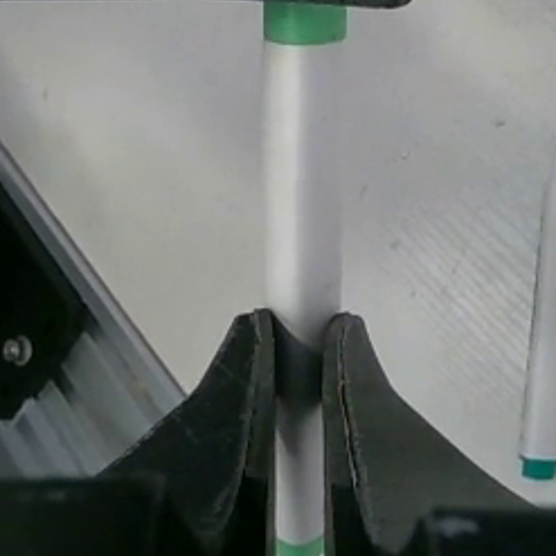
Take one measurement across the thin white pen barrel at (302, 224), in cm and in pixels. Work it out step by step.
True span ≈ 8.1 cm
Opposite edges: (302, 46), (302, 545)
Span in pixels = 545 - 46 = 499 px
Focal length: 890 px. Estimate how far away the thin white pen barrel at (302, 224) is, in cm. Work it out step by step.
Depth = focal length * true span / span in pixels = 890 * 8.1 / 499 = 14.4 cm
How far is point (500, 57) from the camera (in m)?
0.30
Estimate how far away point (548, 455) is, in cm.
27.0
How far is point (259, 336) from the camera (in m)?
0.13
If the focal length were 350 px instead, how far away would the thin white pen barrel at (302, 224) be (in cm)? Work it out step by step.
Depth = focal length * true span / span in pixels = 350 * 8.1 / 499 = 5.7 cm
